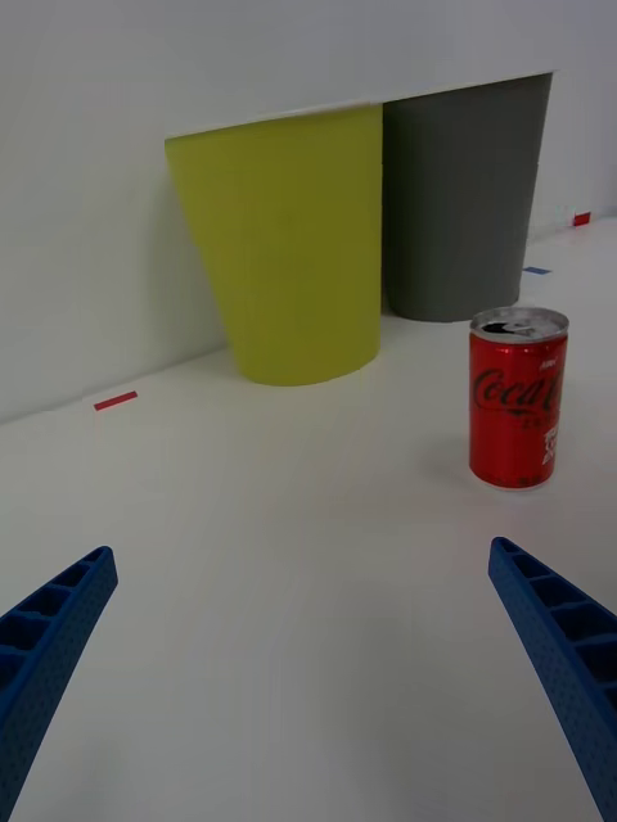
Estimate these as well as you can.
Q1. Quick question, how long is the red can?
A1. Roughly 0.109 m at its longest.

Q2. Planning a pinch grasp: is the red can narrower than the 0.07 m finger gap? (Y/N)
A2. Y

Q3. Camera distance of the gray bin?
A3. The camera is 0.494 m from the gray bin.

